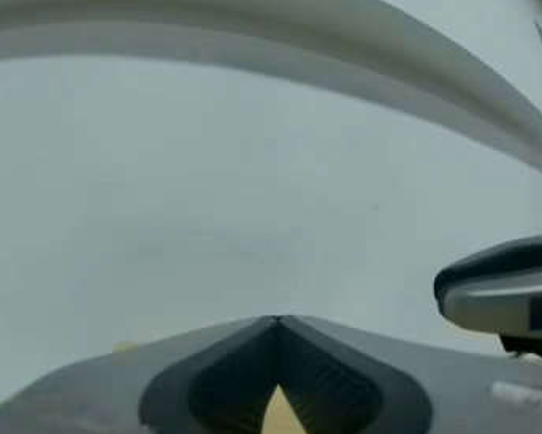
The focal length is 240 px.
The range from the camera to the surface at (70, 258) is 37.8 centimetres.
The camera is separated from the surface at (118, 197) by 39.7 centimetres.
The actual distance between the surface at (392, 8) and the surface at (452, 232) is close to 62.0 centimetres.
